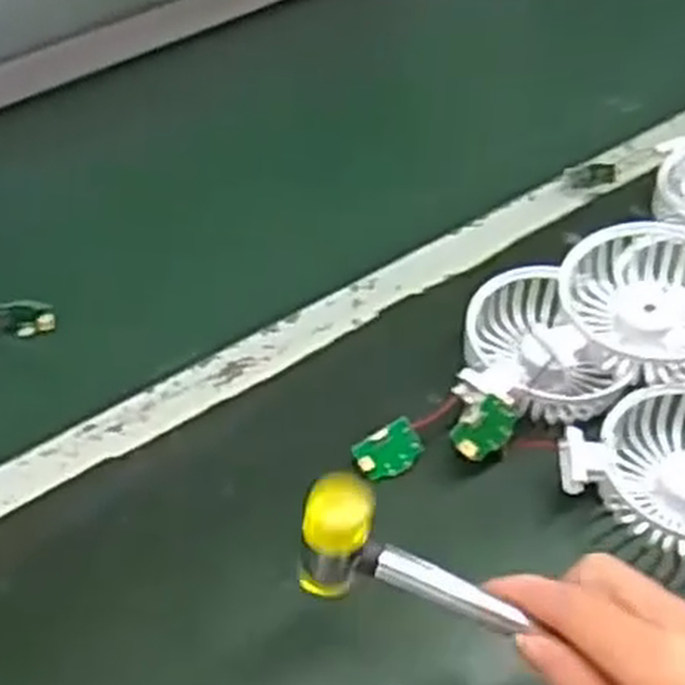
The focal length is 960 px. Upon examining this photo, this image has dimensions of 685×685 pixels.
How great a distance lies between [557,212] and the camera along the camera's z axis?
624mm

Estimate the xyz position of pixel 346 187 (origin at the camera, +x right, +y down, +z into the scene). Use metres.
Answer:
(0.004, -0.154, 0.963)

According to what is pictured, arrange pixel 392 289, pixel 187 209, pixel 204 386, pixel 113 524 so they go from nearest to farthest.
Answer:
pixel 113 524, pixel 204 386, pixel 392 289, pixel 187 209

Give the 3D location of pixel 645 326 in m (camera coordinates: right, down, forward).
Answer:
(0.155, -0.008, 0.492)

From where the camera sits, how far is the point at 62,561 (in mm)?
431

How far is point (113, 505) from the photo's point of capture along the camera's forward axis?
0.453 metres

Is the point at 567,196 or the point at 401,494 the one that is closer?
the point at 401,494

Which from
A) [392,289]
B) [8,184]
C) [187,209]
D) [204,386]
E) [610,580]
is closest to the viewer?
[610,580]

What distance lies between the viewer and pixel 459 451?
47.0 centimetres

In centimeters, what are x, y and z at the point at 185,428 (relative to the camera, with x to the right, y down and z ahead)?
(-8.3, 4.6, 50.0)

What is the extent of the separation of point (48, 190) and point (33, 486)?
441 mm

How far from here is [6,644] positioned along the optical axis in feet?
1.340

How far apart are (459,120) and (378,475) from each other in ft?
1.732

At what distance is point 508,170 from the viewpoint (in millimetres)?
902

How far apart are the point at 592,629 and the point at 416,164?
67.1 cm

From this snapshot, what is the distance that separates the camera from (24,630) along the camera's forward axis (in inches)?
16.19

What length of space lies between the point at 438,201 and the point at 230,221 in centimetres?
20.2

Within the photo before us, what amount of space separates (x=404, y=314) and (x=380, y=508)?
5.04 inches

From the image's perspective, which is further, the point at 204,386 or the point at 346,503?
the point at 204,386

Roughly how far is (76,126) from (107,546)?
1.763 feet

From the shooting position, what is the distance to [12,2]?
107.1 centimetres

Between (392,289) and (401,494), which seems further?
(392,289)

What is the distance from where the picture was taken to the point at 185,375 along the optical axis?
0.540 metres
